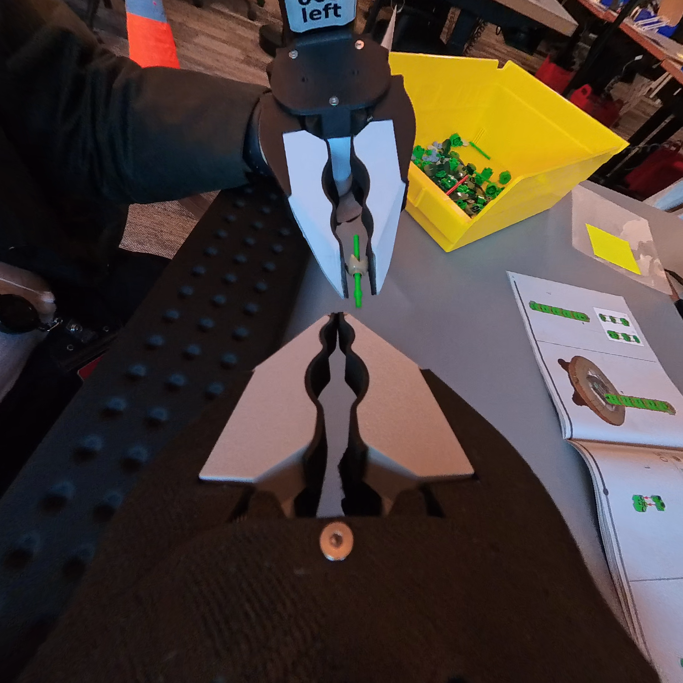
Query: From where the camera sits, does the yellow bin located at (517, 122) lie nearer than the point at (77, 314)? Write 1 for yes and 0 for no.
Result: 0
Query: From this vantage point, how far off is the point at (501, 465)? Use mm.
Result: Approximately 67 mm.
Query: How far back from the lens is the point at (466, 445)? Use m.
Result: I'd estimate 0.071 m.
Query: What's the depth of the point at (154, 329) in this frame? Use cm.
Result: The depth is 18.6 cm.
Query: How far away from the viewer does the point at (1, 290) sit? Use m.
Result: Roughly 0.222 m.
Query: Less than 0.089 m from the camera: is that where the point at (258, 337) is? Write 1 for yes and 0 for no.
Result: 0
